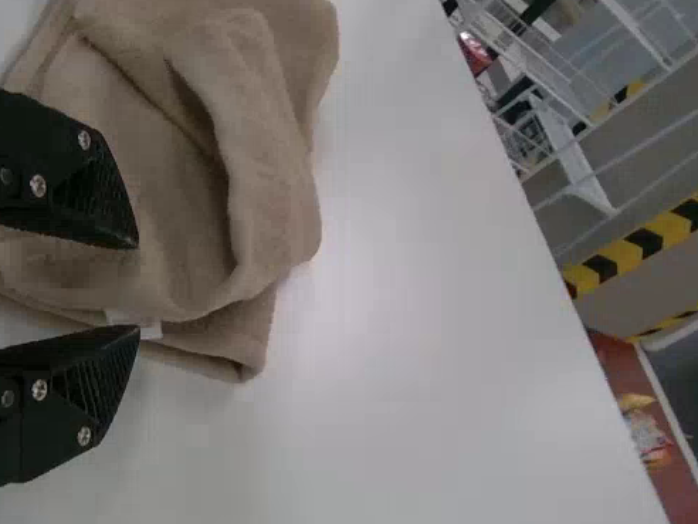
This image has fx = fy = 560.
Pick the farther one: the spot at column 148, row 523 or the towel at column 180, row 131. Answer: The towel at column 180, row 131.
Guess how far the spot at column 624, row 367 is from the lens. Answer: 275.2cm.
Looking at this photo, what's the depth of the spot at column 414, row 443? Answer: 32.8cm.
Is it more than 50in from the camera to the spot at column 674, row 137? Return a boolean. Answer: True
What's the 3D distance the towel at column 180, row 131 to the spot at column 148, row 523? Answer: 21.8cm.
